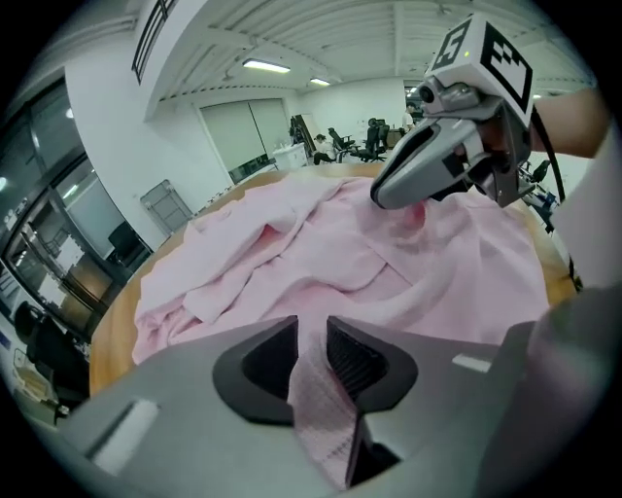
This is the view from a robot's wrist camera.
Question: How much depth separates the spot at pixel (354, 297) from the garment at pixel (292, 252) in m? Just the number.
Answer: 0.06

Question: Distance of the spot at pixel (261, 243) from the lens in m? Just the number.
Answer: 0.21

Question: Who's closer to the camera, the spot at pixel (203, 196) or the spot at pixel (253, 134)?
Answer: spot at pixel (203, 196)

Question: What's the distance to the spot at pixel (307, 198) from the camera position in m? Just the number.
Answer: 0.28

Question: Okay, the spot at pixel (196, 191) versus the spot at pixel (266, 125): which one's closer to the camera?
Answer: spot at pixel (196, 191)

